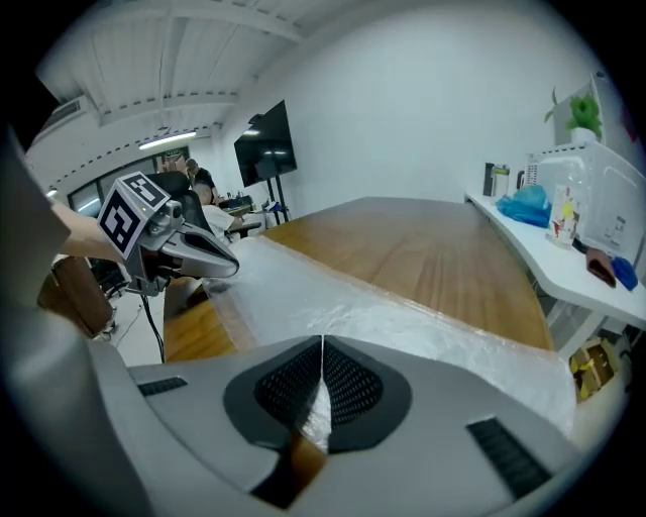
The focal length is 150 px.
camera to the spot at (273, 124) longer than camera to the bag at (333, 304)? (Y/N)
Y
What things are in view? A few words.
Grippers, wooden table, clear plastic sheet, screen, microwave, plant, people
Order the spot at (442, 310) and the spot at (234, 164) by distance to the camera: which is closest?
the spot at (442, 310)
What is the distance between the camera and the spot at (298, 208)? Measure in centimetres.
201.4 cm
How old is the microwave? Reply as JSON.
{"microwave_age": null, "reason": "can't tell from the photo"}
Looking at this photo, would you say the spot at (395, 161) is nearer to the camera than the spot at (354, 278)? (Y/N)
N
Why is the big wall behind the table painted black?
The wall behind the table is actually white, not black.
